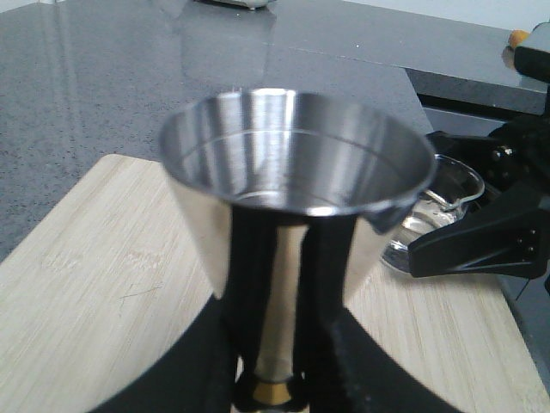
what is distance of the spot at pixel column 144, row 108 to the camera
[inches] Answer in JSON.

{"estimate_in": 17.4}

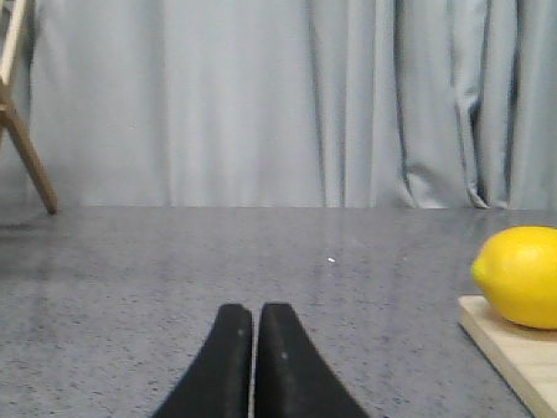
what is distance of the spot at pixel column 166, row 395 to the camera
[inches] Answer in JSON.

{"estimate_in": 14.2}

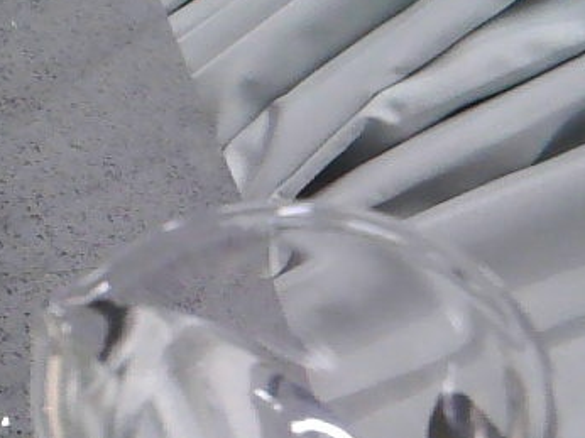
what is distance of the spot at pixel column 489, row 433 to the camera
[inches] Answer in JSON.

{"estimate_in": 3.9}

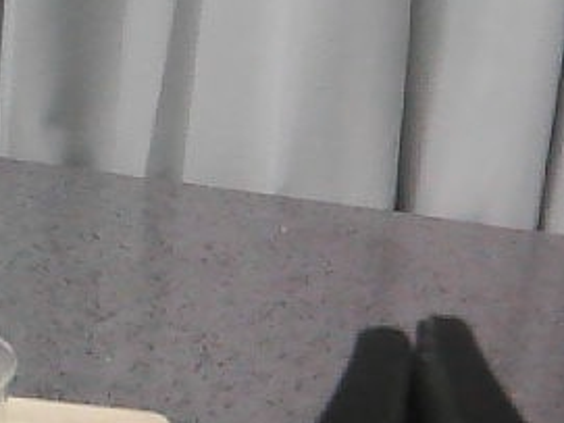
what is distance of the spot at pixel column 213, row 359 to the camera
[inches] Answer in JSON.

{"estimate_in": 21.5}

